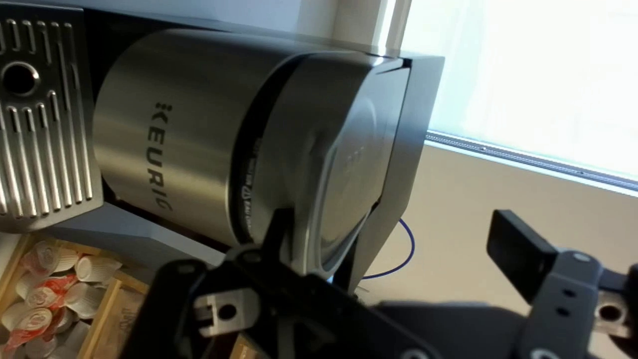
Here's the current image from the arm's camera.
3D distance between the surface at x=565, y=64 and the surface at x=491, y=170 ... 28.6 cm.
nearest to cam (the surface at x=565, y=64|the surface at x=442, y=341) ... The surface at x=442, y=341.
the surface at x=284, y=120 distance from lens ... 15.9 cm.
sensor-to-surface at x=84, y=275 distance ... 39.0 cm.
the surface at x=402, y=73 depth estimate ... 25.5 cm.
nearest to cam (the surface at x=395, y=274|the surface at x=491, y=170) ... The surface at x=491, y=170.
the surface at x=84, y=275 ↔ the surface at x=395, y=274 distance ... 73.2 cm.
